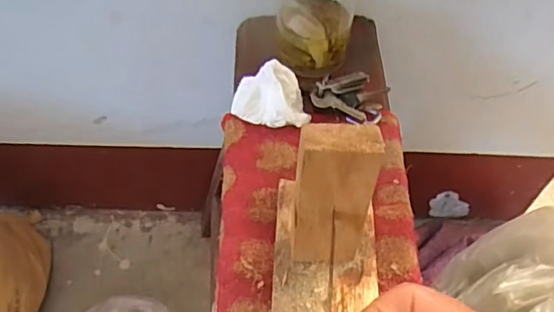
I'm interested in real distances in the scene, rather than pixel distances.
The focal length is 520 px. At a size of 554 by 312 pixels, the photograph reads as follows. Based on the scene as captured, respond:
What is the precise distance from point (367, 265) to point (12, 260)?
55.1 centimetres

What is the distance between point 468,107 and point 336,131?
449 millimetres

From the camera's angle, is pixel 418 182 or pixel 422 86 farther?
pixel 418 182

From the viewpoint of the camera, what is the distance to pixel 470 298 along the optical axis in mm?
629

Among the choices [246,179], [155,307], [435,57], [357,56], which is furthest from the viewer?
[155,307]

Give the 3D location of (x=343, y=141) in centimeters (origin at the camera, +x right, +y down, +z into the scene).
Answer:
(3.5, -0.8, 27.1)

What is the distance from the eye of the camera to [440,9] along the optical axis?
0.550 meters

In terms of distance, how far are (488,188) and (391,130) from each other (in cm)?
46.6

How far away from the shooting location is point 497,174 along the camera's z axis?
0.806m

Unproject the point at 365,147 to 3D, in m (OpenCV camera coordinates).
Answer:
(0.046, -0.005, 0.270)

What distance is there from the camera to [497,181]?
0.821 metres

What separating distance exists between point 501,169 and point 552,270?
0.217 metres

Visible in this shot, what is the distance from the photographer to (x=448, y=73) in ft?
2.038

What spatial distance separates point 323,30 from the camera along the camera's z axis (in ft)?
1.546

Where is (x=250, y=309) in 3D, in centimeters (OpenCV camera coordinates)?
(-1.8, 10.6, 35.7)

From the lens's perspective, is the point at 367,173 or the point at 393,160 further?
the point at 393,160

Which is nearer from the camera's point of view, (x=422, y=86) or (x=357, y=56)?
(x=357, y=56)

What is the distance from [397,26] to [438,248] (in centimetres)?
40.6

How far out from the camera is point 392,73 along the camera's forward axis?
1.958 ft

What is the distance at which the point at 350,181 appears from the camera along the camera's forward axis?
287 mm

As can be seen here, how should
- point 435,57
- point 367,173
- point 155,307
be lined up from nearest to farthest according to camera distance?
point 367,173, point 435,57, point 155,307

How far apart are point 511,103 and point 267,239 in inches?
16.80

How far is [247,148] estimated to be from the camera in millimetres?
437
